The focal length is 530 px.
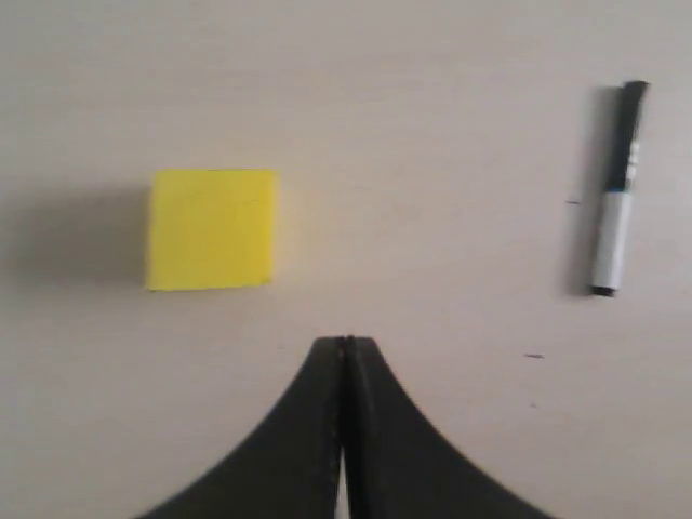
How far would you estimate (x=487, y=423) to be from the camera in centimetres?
34.0

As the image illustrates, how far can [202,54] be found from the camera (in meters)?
0.323

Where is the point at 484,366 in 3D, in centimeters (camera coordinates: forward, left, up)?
(34.0, -9.0, -8.3)

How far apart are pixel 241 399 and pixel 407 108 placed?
8.12 inches

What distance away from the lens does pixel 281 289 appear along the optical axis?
325mm

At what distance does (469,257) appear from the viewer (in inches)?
13.38

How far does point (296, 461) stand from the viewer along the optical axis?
0.231 ft

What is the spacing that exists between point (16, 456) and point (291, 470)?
1.019ft

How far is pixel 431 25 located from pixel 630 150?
15.5cm

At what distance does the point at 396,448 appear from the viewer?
0.244 ft

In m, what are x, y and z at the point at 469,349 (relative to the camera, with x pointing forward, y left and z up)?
(0.339, -0.080, -0.073)

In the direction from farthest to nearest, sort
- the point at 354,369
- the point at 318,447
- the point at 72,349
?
the point at 72,349 > the point at 354,369 > the point at 318,447

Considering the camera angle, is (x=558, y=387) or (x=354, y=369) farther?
(x=558, y=387)

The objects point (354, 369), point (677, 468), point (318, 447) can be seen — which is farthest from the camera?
point (677, 468)

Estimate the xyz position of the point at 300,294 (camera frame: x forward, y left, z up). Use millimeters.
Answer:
(326, 27, -36)

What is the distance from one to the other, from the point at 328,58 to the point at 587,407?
10.95 inches

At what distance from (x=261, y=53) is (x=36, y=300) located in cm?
19.5

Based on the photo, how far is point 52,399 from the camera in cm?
30.7

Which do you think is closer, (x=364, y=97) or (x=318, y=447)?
(x=318, y=447)

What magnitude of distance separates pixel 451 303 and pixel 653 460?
173 millimetres

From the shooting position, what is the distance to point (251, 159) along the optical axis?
0.324 m

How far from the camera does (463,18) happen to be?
343 millimetres
